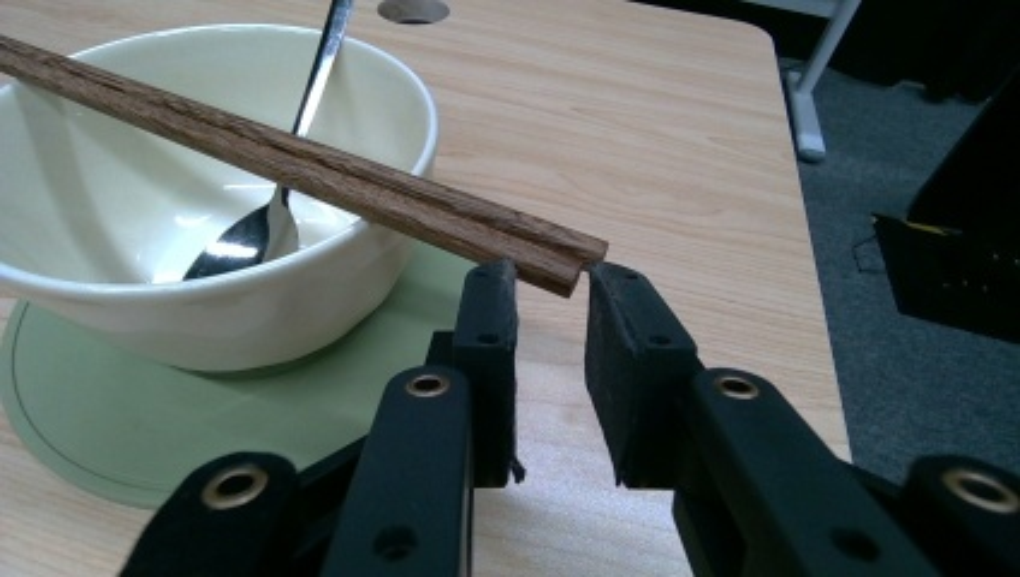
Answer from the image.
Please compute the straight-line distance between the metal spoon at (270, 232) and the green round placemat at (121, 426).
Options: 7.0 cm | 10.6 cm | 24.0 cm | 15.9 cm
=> 7.0 cm
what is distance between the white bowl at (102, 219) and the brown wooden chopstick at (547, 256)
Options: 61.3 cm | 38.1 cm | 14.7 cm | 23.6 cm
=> 14.7 cm
